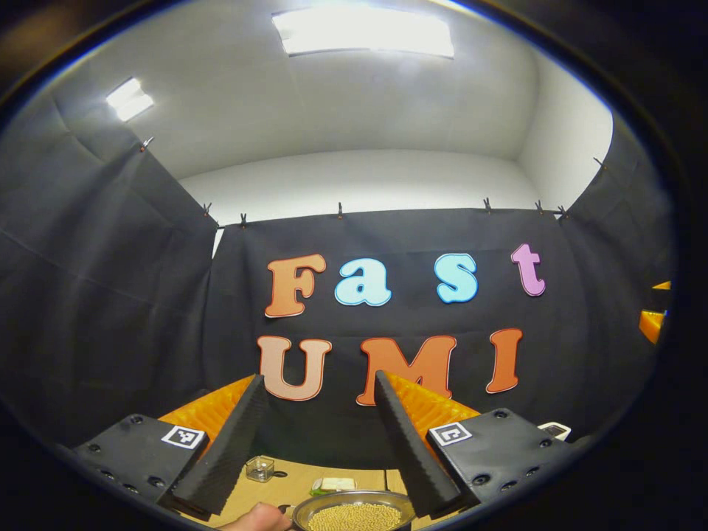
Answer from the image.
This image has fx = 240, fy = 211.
what depth is point <308, 102> at
Measure in m. Reply in plain English.

About 1.745 meters from the camera.

How much farther away does point <412, 217> sit than point <296, 299>? Measure in m. Reply in plain English.

About 0.142 meters.

Looking at this photo, is point <401, 212> or point <442, 138> farther from where the picture was taken? Reply in plain English.

Probably point <442, 138>.

Point <441, 370> closer than point <368, 158>? Answer yes or no.

Yes.

Please give distance of point <412, 217> from point <441, 370>. Measure in m. Reply in plain English.

Looks like 0.757 meters.

